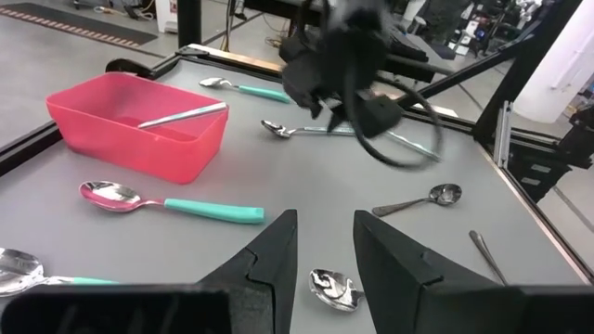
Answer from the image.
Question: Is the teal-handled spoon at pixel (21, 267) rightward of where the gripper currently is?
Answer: no

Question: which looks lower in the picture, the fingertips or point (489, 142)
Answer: The fingertips are lower in the picture.

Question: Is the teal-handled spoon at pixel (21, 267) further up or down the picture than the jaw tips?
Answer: The teal-handled spoon at pixel (21, 267) is further down in the picture.

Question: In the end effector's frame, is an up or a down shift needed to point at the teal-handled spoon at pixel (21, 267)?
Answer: To aim directly at the teal-handled spoon at pixel (21, 267), the end effector must shift, in its own frame, down.

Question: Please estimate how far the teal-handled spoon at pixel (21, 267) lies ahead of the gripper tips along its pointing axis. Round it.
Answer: The forward offset of the teal-handled spoon at pixel (21, 267) from the gripper's fingertips along the gripper's pointing direction is 4 in.

